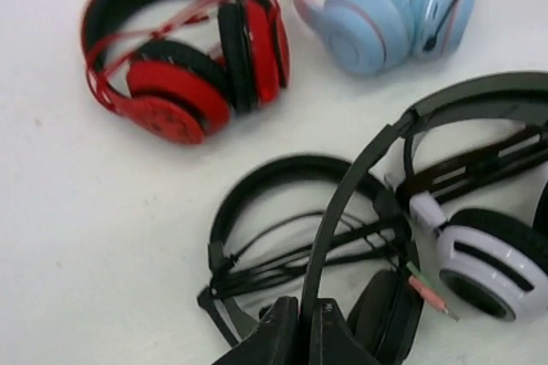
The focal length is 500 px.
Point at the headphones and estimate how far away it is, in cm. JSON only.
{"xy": [184, 98], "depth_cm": 37.7}
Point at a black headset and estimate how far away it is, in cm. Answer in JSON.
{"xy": [383, 320], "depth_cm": 35.0}
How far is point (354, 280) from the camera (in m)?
0.427
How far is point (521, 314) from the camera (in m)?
0.363
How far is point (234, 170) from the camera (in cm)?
44.3
